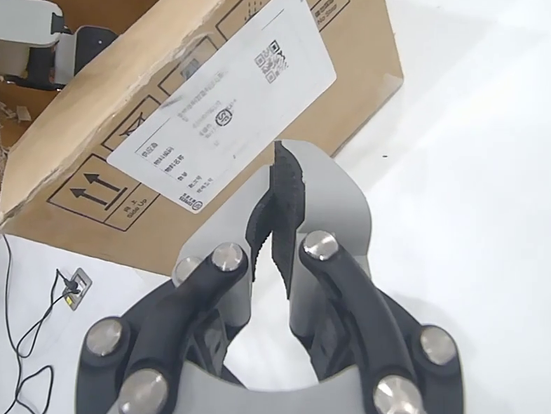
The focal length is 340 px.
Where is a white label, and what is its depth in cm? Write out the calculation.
Position in the image: (273, 69)
Edges: (150, 187), (316, 27)
Size in the image = √((316 − 150)² + (187 − 27)²) = 231 px
Actual size ≈ 12.6 cm
Depth = focal length × actual size ÷ size in the image = 340 × 12.6 ÷ 231 = 18.5 cm
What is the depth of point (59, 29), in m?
0.15
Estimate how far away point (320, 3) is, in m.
0.18
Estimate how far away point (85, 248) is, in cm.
18.2
